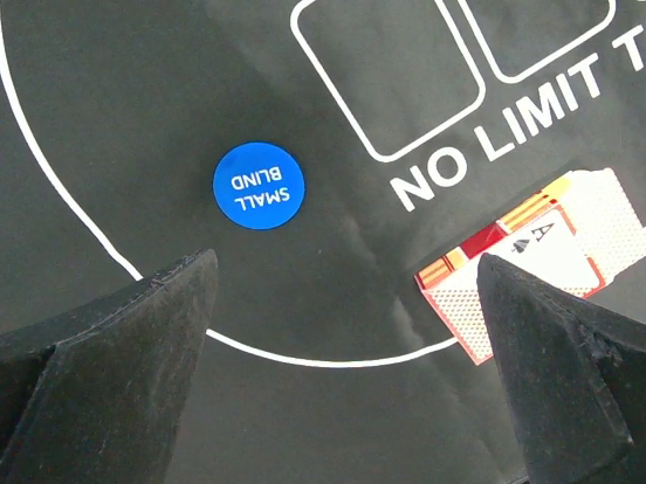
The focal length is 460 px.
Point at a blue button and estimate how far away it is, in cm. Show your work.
Location: (258, 182)
Opposite edges: (227, 154), (290, 217)
Apparent size = √((290 - 227)² + (217 - 154)²) = 89 px
Real size ≈ 4.9 cm
Distance = focal length × real size / apparent size = 460 × 4.9 / 89 = 25.3 cm
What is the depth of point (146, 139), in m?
0.241
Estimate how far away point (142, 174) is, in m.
0.247
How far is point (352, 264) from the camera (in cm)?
27.3
